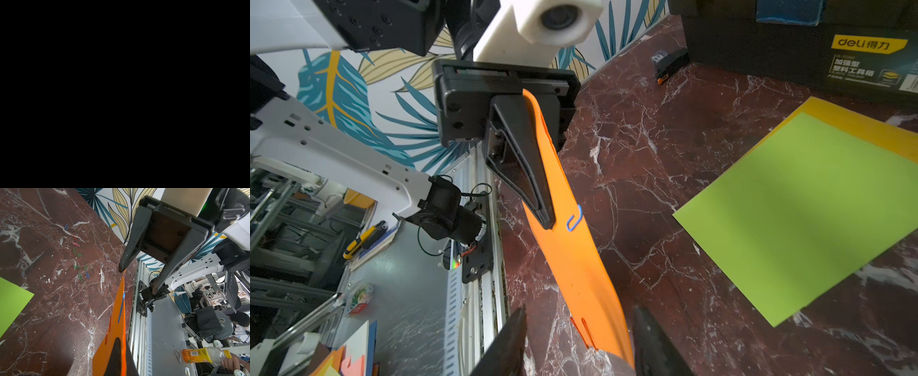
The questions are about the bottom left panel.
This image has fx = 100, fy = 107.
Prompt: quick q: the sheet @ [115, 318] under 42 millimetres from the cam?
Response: No.

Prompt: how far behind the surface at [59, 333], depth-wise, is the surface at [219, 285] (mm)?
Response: 544 millimetres.

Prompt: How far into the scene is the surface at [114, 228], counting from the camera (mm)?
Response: 679 millimetres.

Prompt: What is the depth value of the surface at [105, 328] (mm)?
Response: 335 millimetres.

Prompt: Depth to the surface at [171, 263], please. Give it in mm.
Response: 123 millimetres.

